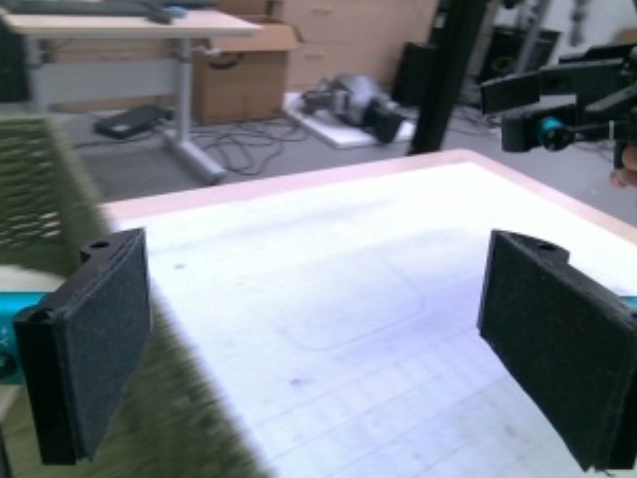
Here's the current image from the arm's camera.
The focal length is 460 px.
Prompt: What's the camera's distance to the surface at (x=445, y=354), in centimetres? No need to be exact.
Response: 37

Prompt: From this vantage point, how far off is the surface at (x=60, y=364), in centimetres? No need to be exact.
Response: 6

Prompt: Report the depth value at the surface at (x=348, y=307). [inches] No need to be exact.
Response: 16

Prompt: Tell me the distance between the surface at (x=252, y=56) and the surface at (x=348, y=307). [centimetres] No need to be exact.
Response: 228

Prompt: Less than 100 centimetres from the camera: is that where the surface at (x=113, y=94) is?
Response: No

